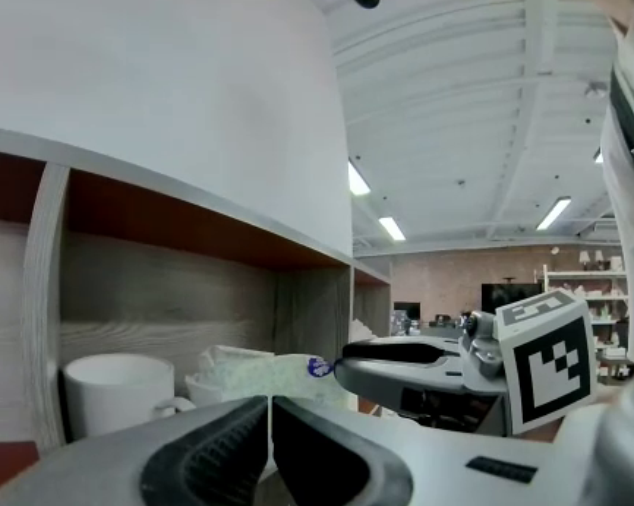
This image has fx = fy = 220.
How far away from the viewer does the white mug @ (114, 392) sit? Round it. 3 in
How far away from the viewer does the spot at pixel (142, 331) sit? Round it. 7 in
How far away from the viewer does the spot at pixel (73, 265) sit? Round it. 5 in
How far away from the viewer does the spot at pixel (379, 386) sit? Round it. 6 in
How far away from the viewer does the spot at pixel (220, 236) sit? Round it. 7 in
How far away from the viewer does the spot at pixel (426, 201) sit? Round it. 136 in
